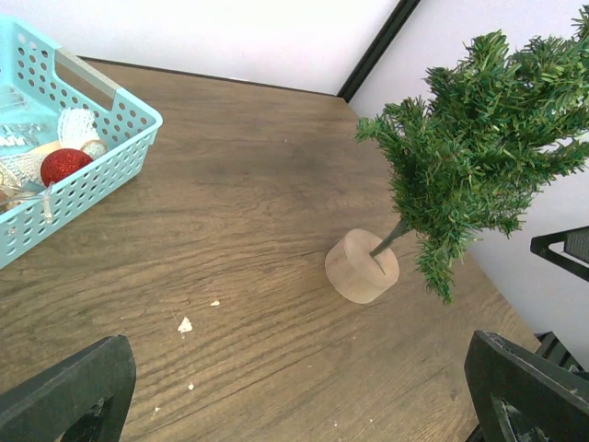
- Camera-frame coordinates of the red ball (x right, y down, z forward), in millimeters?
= -219, -59, 335
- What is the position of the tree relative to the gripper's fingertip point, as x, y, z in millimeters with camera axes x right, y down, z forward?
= 145, -97, 214
